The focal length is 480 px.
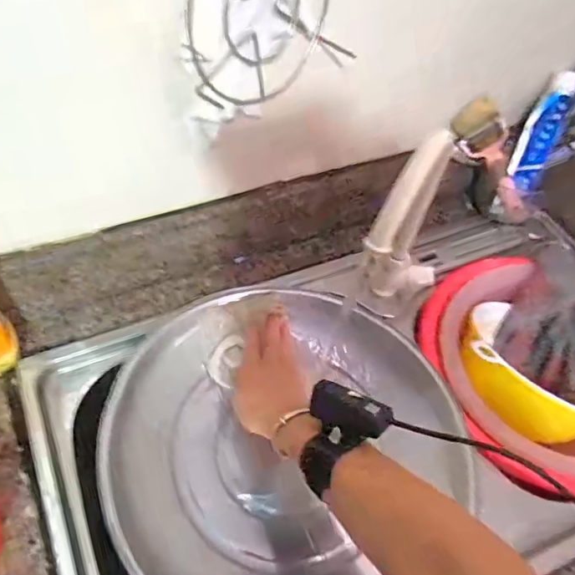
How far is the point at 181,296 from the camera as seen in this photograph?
2.120 ft

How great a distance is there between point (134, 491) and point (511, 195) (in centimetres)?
64.7

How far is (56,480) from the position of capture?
466 mm

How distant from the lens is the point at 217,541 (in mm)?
475

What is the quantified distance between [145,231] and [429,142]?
0.33 m

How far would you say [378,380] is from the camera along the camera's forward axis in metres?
0.61

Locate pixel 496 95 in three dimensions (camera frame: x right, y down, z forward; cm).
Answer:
(28.2, -26.1, 72.7)

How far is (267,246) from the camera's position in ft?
2.20

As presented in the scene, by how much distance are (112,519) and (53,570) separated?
0.232ft

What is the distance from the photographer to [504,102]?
2.422ft

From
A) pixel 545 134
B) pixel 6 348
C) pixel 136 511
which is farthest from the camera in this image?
pixel 545 134

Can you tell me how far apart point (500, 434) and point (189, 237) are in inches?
17.15

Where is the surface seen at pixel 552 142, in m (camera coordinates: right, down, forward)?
(0.358, -0.196, 0.731)

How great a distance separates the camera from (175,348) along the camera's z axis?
1.833ft

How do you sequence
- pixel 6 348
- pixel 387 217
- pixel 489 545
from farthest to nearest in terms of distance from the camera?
1. pixel 6 348
2. pixel 387 217
3. pixel 489 545

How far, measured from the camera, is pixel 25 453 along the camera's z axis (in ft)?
1.56

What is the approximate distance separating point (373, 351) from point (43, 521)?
0.43m

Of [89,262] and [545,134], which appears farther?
[545,134]

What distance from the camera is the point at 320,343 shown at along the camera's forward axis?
0.65 meters

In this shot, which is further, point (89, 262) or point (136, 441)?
point (89, 262)

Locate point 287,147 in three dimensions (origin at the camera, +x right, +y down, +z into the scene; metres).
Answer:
(-0.006, -0.173, 0.623)

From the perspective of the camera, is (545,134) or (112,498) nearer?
(112,498)

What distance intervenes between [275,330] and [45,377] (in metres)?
0.28
